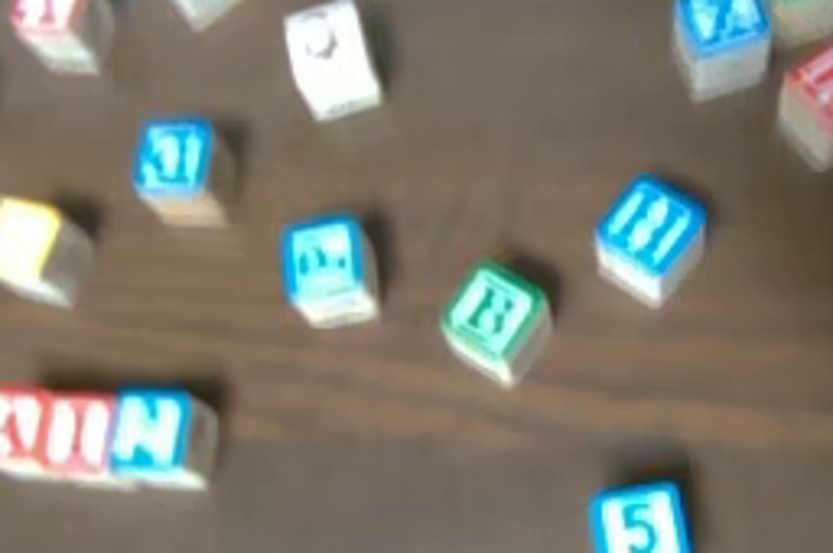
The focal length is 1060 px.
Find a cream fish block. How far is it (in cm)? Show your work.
Location: (34, 248)
Edge pixels: (14, 291), (55, 209)
Span in pixels = √((55 − 14)² + (291 − 209)²) = 92 px
Actual span ≈ 3.8 cm
Distance from the camera = focal length × actual span / span in pixels = 1060 × 3.8 / 92 = 43.8 cm
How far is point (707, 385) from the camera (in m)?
0.398
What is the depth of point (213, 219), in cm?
45.5
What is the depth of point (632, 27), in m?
0.449
